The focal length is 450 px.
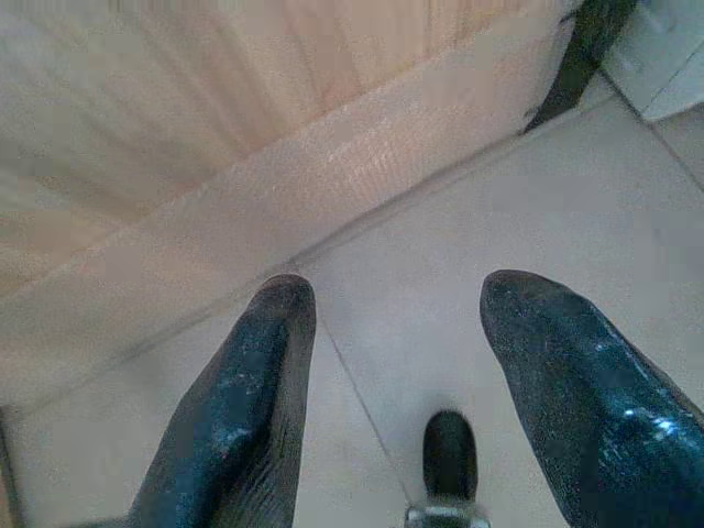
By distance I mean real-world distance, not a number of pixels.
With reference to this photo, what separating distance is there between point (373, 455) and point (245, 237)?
0.367 meters

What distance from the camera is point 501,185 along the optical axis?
0.703 metres

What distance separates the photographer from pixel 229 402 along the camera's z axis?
2.38 inches

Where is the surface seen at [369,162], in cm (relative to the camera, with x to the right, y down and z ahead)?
(2.2, -11.7, 54.8)

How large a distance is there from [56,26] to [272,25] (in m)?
0.136

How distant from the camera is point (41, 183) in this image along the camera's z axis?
35.7 centimetres

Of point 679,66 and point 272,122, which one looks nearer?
point 272,122

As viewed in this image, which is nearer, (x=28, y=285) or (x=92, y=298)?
(x=28, y=285)

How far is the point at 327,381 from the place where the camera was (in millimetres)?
670

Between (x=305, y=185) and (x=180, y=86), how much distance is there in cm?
21.5

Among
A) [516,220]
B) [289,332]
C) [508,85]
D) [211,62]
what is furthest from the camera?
[516,220]

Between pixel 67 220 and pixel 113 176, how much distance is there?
0.073 m

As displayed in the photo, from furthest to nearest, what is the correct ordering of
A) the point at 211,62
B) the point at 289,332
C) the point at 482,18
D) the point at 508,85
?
the point at 508,85 → the point at 482,18 → the point at 211,62 → the point at 289,332

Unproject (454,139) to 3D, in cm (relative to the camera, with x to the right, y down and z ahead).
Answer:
(14.0, -15.8, 59.3)

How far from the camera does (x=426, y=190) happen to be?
0.710 meters

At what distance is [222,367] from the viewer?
65 millimetres

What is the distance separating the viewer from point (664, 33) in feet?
1.809

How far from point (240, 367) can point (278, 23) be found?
32.0 cm

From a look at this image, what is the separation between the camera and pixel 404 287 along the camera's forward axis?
26.95 inches

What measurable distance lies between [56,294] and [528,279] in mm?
566

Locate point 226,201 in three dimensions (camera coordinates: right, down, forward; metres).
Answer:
(-0.140, -0.060, 0.488)

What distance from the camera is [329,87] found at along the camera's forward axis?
1.332ft

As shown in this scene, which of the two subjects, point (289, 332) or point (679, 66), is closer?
point (289, 332)
